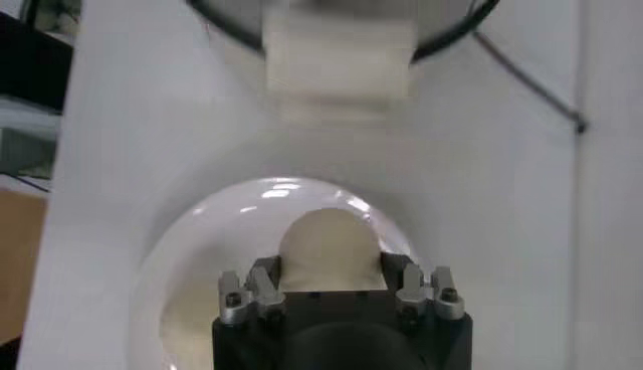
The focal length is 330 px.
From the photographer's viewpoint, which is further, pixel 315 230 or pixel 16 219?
pixel 16 219

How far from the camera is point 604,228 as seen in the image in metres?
0.36

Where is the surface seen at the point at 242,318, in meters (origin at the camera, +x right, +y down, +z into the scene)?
(-0.036, 0.056, 0.146)

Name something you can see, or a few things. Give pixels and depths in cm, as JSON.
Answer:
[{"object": "plate", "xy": [190, 241], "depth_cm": 33.8}, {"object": "bun", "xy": [331, 252], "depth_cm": 23.3}]

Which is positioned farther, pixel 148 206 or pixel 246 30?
pixel 148 206

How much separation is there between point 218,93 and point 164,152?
0.09m

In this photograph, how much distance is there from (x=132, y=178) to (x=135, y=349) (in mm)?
175

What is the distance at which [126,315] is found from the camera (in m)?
0.35

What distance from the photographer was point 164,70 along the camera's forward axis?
14.61 inches

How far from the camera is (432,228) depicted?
37.8 cm

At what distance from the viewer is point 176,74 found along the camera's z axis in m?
0.37

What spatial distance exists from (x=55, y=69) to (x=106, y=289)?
690 mm

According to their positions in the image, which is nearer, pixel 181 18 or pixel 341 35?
pixel 341 35

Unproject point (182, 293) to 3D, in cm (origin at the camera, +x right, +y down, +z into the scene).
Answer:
(-14.6, 10.5, 33.9)

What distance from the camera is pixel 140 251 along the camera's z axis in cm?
35.3

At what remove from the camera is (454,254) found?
377 millimetres

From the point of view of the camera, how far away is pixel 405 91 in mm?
183

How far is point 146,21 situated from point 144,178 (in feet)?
0.59
